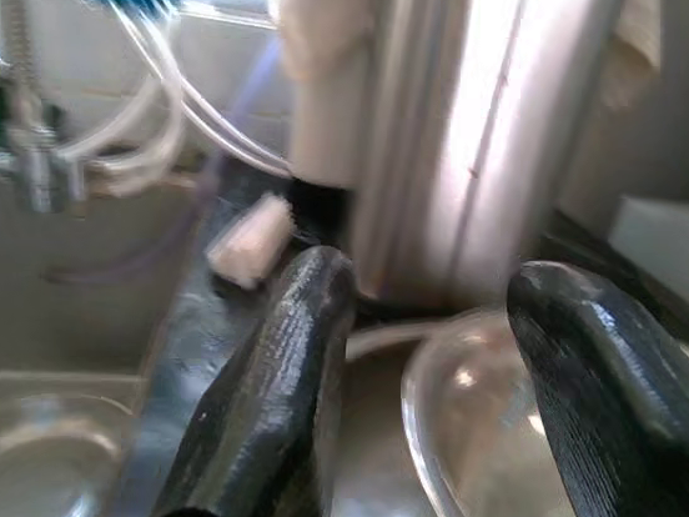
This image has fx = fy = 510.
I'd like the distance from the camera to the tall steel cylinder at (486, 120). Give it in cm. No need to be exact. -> 23 cm, roughly.
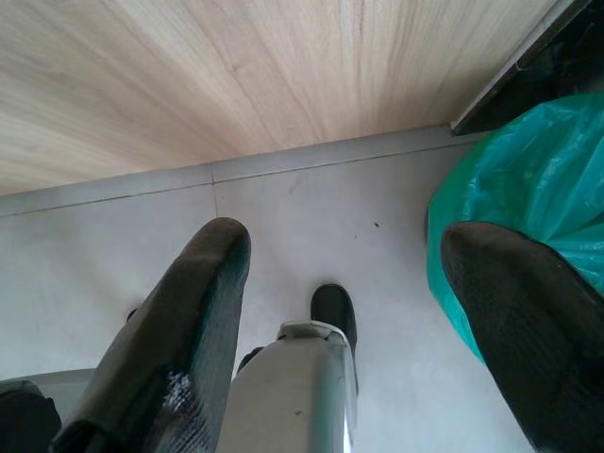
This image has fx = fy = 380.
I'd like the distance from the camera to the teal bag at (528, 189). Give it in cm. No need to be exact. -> 38 cm, roughly.
